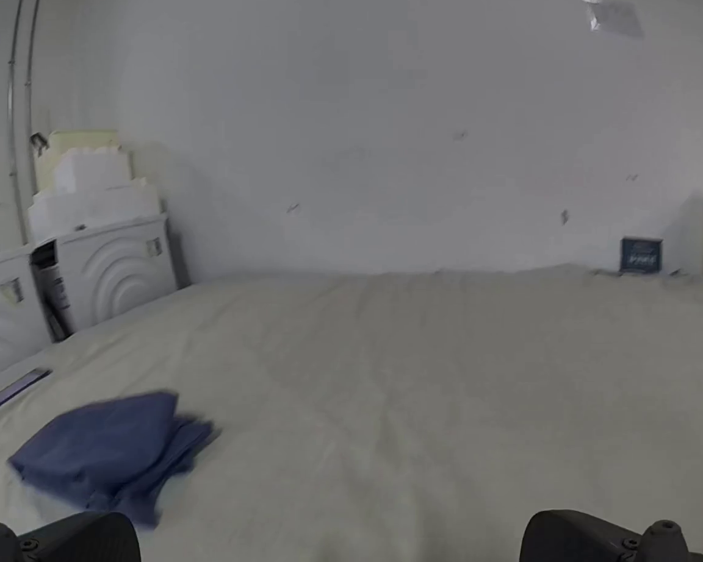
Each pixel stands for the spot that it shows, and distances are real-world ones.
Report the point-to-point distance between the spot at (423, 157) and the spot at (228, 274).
37.7 in

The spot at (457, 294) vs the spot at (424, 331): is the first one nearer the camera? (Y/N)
N

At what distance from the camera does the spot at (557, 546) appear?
2.2 in

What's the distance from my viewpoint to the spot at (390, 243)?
49.4 in

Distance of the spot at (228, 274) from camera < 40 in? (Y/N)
N

